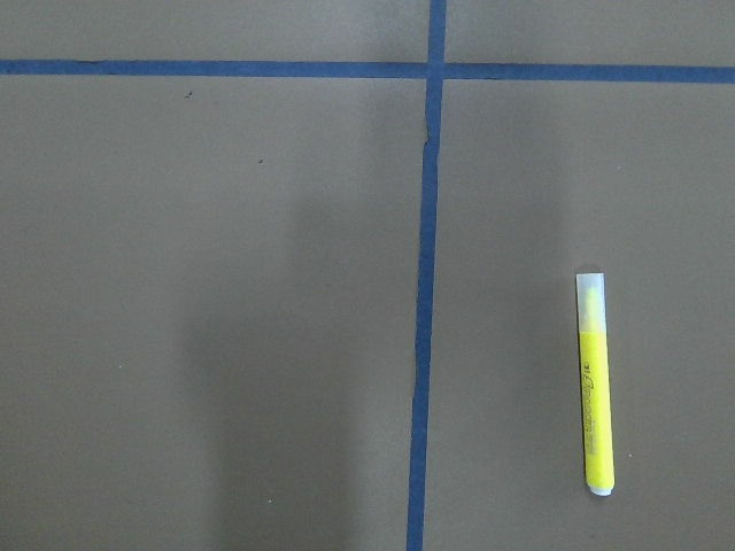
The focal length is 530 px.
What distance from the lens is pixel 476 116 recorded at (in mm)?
335

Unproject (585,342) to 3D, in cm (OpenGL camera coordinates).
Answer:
(13.2, -4.2, -32.4)

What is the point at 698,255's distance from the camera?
1.066 ft

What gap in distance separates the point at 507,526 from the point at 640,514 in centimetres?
8.2

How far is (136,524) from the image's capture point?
1.141 feet

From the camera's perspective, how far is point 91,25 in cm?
35.2

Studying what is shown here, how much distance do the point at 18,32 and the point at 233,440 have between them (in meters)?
0.31

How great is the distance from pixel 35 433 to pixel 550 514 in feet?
1.11

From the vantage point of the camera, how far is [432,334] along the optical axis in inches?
13.22

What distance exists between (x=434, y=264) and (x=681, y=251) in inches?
5.94

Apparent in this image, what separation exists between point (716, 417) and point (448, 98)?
0.26 metres

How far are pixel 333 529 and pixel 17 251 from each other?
0.913 feet

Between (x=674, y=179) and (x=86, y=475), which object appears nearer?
(x=674, y=179)

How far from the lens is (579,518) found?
12.95 inches

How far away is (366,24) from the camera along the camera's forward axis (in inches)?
13.38

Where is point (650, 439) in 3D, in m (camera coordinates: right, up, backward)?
(0.173, -0.102, -0.326)

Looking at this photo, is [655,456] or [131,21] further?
[131,21]

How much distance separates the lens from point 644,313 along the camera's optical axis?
327mm

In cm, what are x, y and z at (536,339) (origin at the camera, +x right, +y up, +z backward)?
(10.5, -4.1, -33.1)

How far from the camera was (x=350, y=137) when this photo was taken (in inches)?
13.40
